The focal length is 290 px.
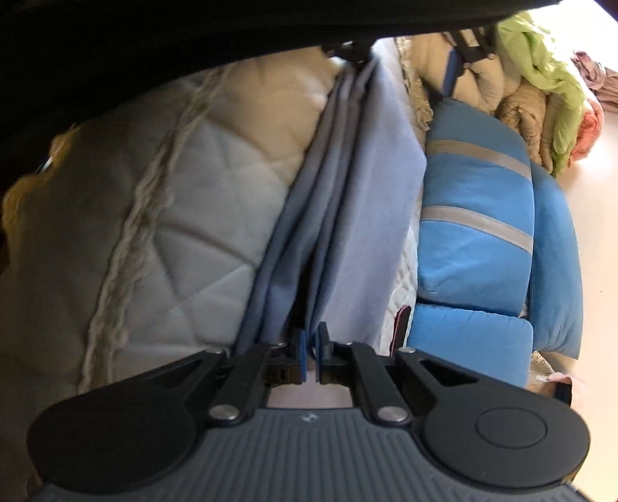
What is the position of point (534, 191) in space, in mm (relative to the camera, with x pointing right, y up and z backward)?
(697, 213, -655)

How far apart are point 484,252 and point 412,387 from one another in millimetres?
608

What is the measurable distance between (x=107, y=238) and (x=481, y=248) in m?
0.657

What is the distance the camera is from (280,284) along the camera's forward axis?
139 millimetres

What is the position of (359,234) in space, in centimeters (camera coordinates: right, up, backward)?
(3.2, 1.6, -17.1)

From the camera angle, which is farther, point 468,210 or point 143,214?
point 468,210

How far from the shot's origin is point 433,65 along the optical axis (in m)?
0.559

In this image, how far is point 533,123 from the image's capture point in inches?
23.54

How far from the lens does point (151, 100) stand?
0.096 m

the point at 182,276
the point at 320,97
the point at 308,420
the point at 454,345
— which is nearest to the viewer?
the point at 308,420

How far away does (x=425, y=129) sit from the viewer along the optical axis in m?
0.659

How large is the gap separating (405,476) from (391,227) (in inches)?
6.94

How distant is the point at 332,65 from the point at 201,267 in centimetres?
19.8

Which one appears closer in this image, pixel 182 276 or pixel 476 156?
pixel 182 276

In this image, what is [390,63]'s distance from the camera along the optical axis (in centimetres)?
39.9

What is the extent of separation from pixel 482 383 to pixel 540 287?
764 millimetres

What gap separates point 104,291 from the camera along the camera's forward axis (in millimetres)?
84

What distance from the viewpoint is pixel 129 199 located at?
0.093m

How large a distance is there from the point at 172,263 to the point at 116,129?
61mm

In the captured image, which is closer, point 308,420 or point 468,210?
point 308,420

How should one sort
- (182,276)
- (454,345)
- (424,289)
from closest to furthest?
(182,276) → (454,345) → (424,289)

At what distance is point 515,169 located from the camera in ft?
1.931

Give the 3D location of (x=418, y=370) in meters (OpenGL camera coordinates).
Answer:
(0.031, -0.031, -0.072)
